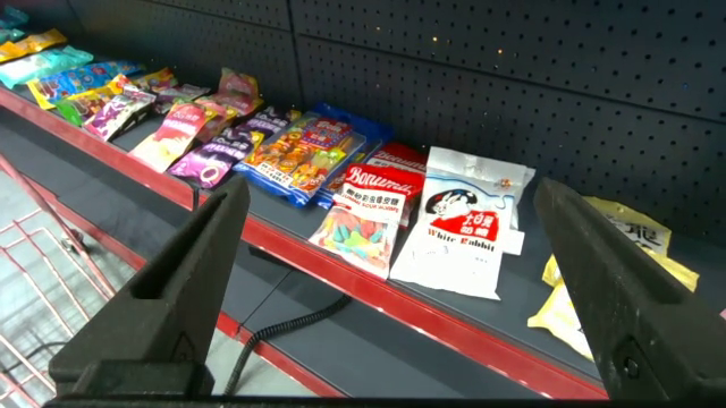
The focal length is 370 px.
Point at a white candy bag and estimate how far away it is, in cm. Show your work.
Position in the image: (465, 232)
Edge pixels: (418, 212), (522, 237)
Size in pixels = sqrt((522 - 418)**2 + (237 - 212)**2) = 107 px
Real size ~ 13.7 cm
Depth = focal length * real size / size in pixels = 370 * 13.7 / 107 = 47.4 cm
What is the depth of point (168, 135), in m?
0.699
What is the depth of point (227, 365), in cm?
89.0
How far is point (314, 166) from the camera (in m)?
0.602
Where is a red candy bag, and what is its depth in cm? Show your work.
Position in the image: (356, 231)
Edge pixels: (334, 199), (398, 224)
Size in pixels = sqrt((398 - 334)**2 + (224 - 199)**2) = 69 px
Real size ~ 10.0 cm
Depth = focal length * real size / size in pixels = 370 * 10.0 / 69 = 53.6 cm
